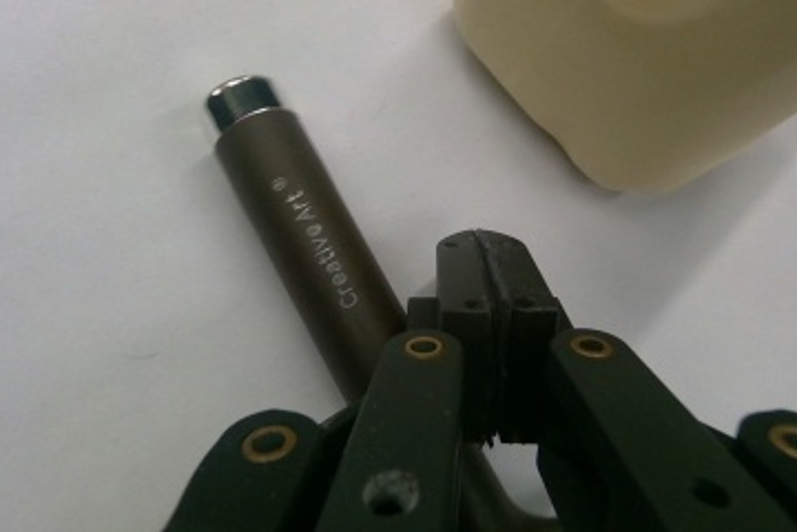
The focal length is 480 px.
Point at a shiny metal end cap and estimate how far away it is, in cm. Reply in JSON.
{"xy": [242, 96], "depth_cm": 10.8}
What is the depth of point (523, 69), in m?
0.117
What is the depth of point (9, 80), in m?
0.107
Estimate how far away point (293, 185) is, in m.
0.103
